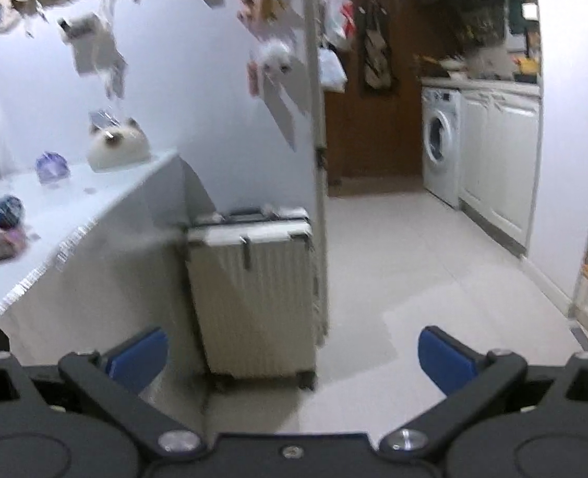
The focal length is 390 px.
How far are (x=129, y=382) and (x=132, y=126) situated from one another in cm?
97.9

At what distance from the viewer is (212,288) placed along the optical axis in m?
1.047

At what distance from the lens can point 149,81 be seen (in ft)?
3.411

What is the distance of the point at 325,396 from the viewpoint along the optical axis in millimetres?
1159

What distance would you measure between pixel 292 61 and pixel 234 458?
1.097 meters

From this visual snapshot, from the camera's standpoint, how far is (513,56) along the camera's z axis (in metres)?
2.202

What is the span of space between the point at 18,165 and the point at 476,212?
8.146 feet

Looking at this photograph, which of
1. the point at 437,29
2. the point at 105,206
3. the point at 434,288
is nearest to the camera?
the point at 105,206

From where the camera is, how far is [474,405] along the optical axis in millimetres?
66

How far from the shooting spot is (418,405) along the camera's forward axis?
1075 mm

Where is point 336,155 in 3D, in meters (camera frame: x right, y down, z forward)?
(0.361, -0.707, 3.224)

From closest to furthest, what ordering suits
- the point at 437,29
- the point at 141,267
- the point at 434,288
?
the point at 141,267 < the point at 434,288 < the point at 437,29

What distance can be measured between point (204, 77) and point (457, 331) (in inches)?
49.67

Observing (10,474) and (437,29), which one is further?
(437,29)

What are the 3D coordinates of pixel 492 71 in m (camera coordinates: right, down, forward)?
(1.528, -1.286, 2.517)

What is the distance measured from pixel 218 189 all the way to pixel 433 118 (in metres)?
2.110

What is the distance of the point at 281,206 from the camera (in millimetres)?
1181

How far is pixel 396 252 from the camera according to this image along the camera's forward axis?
2.059m

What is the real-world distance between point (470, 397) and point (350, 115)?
3.236m

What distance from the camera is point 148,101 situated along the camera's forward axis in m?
1.062

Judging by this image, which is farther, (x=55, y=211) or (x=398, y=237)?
(x=398, y=237)

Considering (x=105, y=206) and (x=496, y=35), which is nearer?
(x=105, y=206)

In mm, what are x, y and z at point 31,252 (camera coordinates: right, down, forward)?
(-360, 20, 445)
